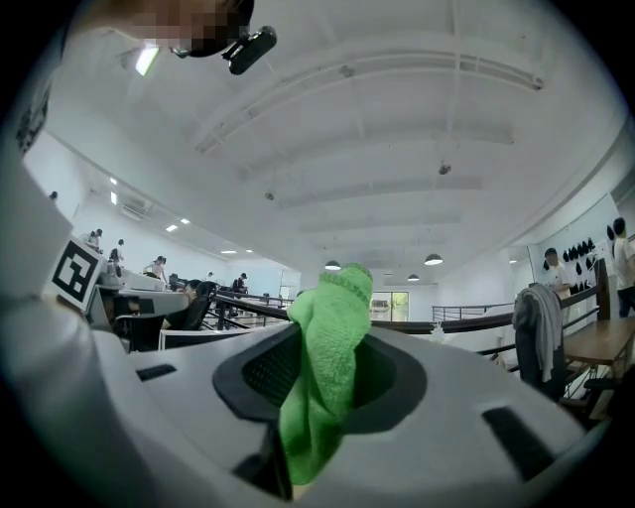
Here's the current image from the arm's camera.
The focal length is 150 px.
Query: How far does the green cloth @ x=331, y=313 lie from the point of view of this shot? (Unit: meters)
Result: ~0.088m
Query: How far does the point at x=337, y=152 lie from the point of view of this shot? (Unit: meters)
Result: ~2.353m
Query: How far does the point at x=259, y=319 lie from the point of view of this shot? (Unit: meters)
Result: ~3.667m
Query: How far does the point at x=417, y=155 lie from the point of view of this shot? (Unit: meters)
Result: ~2.186m
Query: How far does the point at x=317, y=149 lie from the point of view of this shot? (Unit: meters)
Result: ~2.425m
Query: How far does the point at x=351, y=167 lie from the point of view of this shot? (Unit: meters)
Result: ~2.769m
